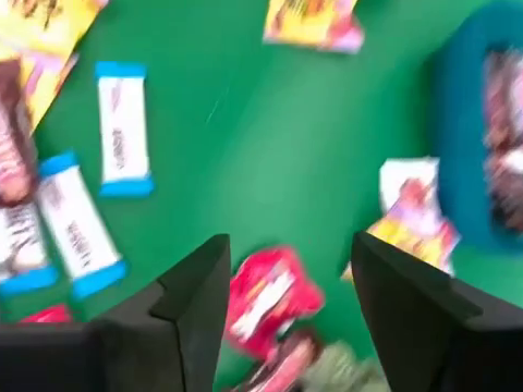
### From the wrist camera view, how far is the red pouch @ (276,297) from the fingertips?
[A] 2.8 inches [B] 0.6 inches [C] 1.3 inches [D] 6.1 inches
D

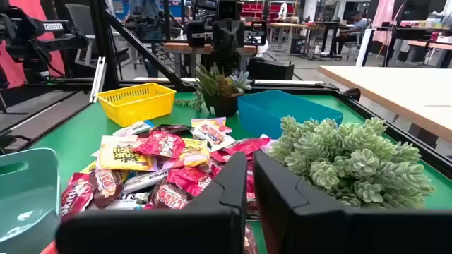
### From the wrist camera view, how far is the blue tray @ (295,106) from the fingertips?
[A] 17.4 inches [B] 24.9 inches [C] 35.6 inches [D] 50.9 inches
A

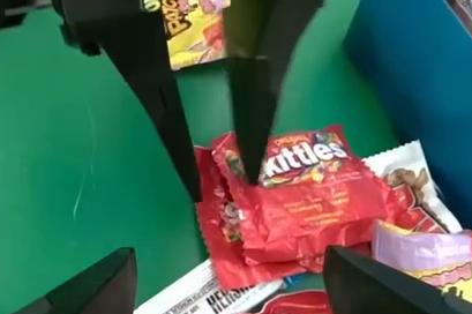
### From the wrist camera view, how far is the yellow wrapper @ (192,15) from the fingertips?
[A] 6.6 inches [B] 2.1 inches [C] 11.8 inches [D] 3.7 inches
A

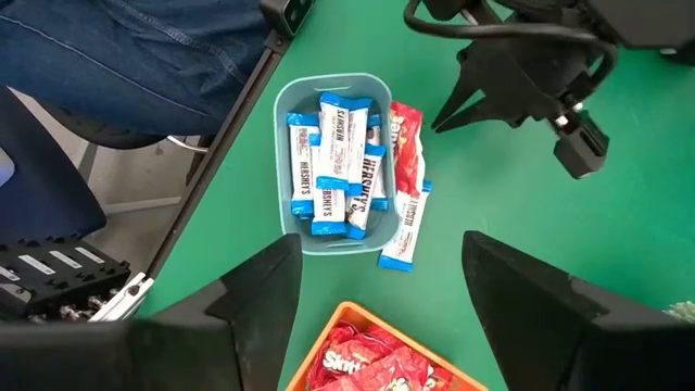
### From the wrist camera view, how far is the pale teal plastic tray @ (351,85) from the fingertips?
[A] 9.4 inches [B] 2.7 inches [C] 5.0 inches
A

